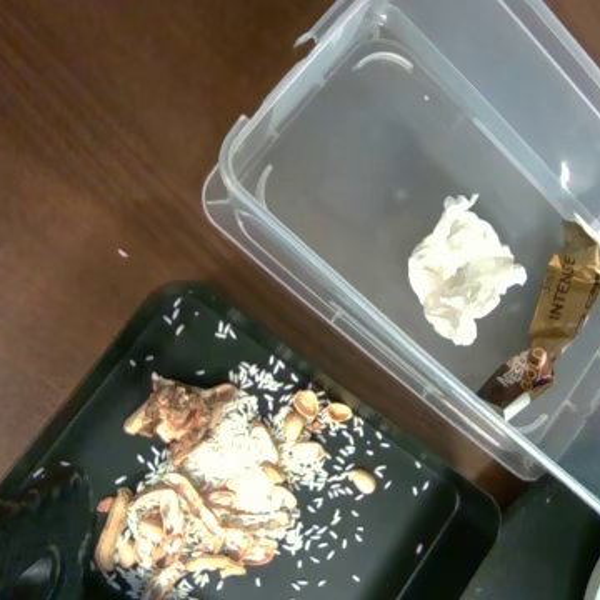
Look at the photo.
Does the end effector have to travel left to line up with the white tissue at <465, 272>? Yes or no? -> no
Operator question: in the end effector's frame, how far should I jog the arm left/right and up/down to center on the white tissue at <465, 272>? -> 67 mm right, then 65 mm down
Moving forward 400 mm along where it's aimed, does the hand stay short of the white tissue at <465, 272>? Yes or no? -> no
